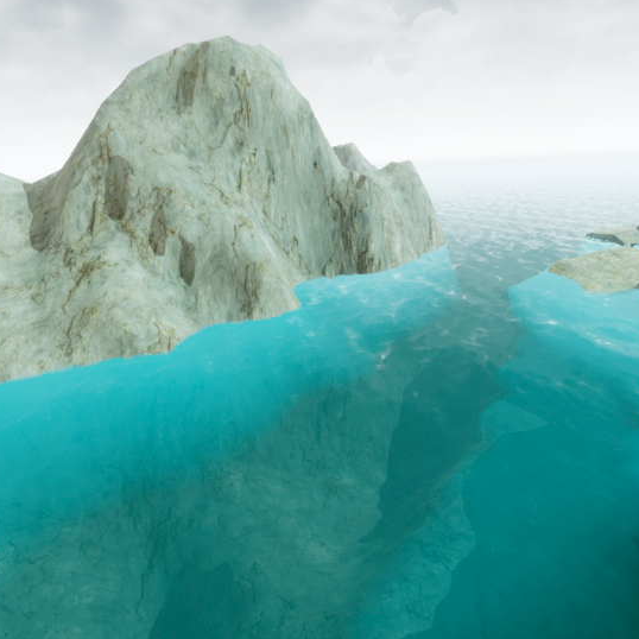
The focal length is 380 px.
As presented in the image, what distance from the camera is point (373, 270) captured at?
25.2m

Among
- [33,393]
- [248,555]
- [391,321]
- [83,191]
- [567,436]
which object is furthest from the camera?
[391,321]

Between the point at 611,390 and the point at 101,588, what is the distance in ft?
75.9

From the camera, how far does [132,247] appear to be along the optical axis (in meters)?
17.8

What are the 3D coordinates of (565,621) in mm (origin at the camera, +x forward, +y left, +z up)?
(9565, -6165, -7577)

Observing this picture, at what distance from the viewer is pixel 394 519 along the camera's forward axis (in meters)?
15.1

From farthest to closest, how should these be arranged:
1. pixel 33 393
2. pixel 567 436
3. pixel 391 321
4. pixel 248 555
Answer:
pixel 391 321 → pixel 567 436 → pixel 33 393 → pixel 248 555

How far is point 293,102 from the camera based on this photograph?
75.9 ft

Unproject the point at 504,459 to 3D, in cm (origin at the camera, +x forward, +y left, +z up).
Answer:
(1472, -708, -537)

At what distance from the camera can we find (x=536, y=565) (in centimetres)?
1087

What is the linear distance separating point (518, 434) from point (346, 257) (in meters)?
14.1

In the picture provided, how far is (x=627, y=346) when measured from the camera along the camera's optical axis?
58.2 feet

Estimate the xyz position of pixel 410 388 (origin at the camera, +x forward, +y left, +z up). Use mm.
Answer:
(25227, -5979, -4602)

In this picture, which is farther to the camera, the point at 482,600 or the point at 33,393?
the point at 33,393

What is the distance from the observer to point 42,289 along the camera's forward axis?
16.5m

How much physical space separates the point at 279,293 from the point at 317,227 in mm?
7318

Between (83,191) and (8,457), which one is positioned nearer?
(8,457)

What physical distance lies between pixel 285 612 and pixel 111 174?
793 inches

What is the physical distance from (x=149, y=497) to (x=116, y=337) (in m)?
6.39

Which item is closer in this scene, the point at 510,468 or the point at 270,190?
the point at 510,468

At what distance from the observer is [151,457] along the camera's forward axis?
48.1 feet

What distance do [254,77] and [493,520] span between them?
2450 centimetres

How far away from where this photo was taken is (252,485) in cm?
1564
